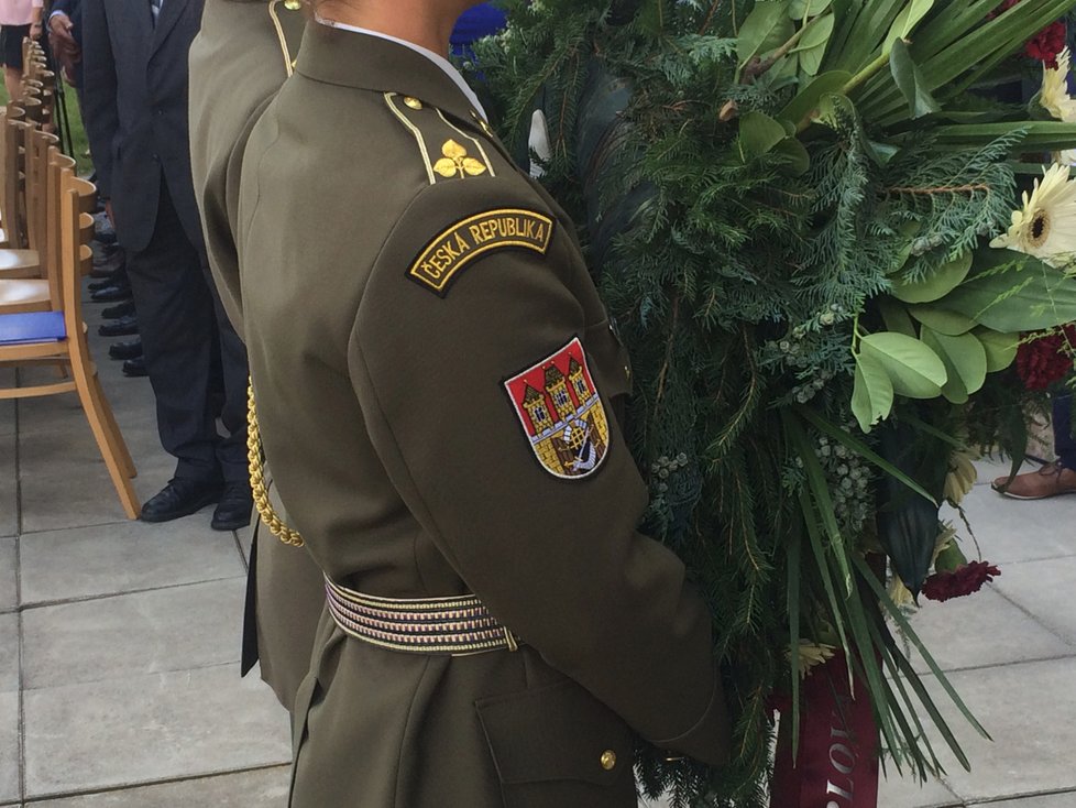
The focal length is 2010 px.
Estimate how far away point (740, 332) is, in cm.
200.4
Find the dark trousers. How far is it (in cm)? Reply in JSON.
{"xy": [189, 352], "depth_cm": 478.4}
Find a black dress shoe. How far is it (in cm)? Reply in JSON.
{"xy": [180, 500], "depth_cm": 479.3}
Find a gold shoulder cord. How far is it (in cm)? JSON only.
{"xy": [260, 479], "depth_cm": 226.1}
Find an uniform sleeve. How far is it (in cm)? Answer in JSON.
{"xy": [503, 478], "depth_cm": 181.0}
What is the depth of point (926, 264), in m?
1.909
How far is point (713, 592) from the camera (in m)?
2.050
